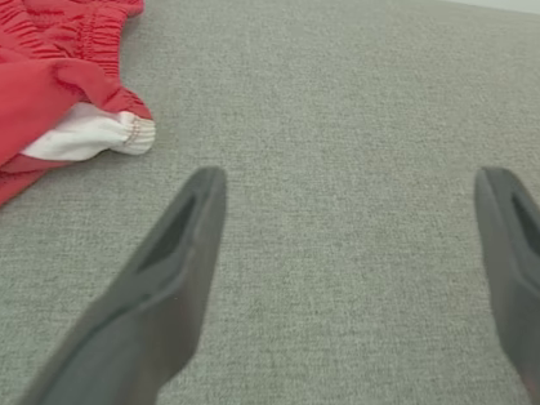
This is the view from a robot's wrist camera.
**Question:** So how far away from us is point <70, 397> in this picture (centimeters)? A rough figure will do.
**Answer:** 7 cm

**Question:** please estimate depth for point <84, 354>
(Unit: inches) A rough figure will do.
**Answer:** 3 in

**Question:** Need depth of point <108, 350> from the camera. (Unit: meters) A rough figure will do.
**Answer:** 0.07 m

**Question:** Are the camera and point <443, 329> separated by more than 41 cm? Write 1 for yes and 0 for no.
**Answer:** 0

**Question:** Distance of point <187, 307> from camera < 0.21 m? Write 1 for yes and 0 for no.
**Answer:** 1

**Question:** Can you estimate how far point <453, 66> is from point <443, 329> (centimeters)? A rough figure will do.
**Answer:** 20 cm

